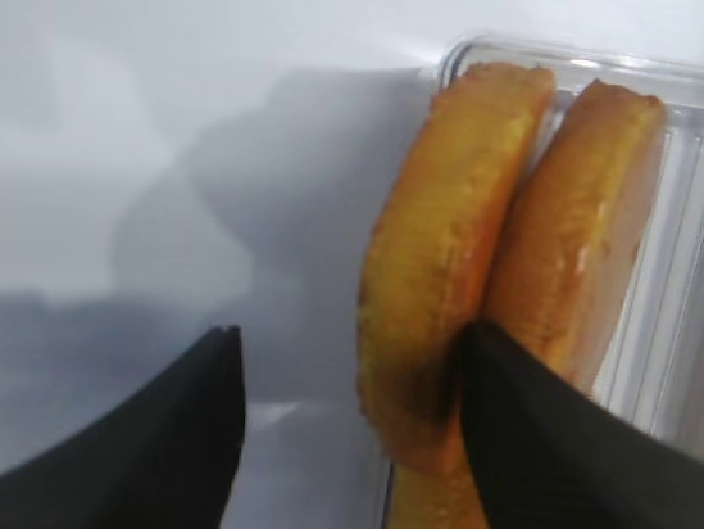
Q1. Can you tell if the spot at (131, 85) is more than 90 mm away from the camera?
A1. yes

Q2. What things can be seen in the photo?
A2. Some golden-brown bread-like pieces, a clear plastic tray, a white surface and two dark gripper fingers.

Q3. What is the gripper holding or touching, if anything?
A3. It seems to be touching a golden-brown, bread-like piece

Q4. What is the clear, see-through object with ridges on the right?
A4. A plastic tray or container

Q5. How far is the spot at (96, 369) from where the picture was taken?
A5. Relative to the camera, the spot at (96, 369) sits at a depth of 200 mm.

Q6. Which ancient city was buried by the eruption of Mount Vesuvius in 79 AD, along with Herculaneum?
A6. Pompeii was buried by that eruption.

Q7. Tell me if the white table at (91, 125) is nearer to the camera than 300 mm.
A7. yes

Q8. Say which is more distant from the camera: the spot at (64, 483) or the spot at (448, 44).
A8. Between the spot at (64, 483) and the spot at (448, 44), the more distant from the lens is the spot at (448, 44).

